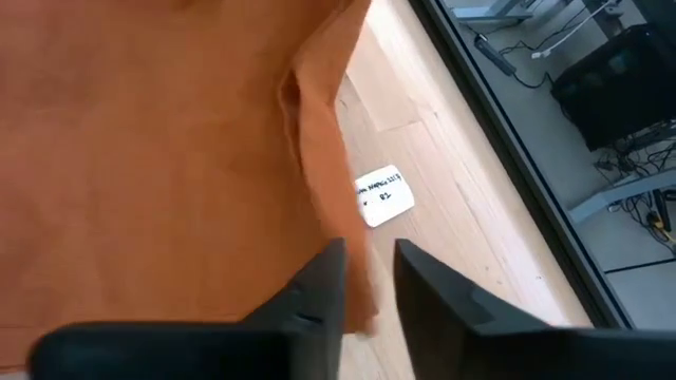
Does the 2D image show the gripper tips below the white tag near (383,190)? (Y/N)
Y
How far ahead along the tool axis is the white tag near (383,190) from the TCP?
5.3 in
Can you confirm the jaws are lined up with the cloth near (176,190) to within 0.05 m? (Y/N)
N
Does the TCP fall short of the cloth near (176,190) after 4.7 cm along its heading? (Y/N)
Y
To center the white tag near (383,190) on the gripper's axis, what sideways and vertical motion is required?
right 0.8 in; down 1.2 in
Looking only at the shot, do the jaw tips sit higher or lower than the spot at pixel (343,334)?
higher
